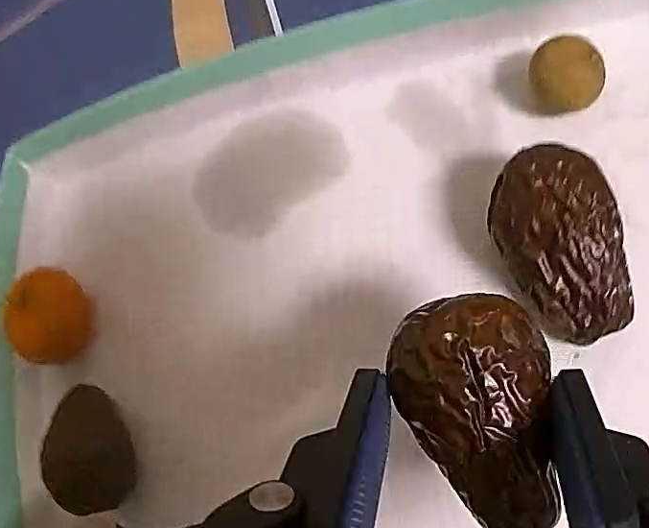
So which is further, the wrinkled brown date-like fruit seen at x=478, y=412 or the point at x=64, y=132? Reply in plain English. Of the wrinkled brown date-like fruit seen at x=478, y=412 and the point at x=64, y=132, the one sitting further away is the point at x=64, y=132.
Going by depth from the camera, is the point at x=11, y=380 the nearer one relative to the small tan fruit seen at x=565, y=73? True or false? false
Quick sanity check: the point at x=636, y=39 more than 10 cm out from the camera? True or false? true
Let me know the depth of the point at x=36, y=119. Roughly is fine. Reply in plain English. The distance from the camera to the point at x=36, y=119 is 0.27 m.
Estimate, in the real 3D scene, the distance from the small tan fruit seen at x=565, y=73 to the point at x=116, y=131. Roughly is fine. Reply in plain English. In the real scene, the small tan fruit seen at x=565, y=73 and the point at x=116, y=131 are separated by 0.17 m, point to point.
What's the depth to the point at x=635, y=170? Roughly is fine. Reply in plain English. Along the camera's viewing axis, the point at x=635, y=170 is 0.17 m out.
